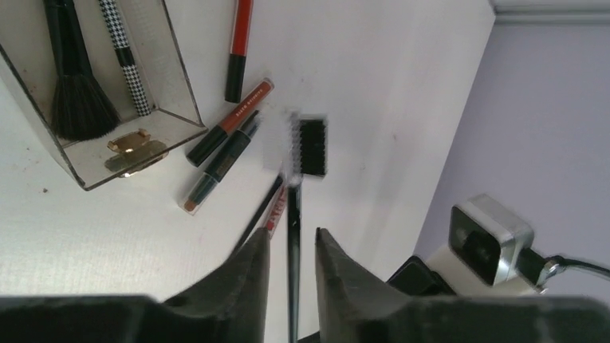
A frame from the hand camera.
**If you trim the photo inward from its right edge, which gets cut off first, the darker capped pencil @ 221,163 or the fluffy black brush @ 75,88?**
The darker capped pencil.

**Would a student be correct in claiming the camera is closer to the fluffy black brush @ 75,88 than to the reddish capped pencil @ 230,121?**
Yes.

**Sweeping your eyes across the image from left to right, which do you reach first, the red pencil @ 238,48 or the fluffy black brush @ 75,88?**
The fluffy black brush.

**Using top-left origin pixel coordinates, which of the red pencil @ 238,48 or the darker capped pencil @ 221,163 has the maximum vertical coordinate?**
The darker capped pencil.

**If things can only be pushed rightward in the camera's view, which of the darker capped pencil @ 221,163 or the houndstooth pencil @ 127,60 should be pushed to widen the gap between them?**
The darker capped pencil.

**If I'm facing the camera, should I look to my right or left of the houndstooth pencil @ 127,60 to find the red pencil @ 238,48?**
Left.

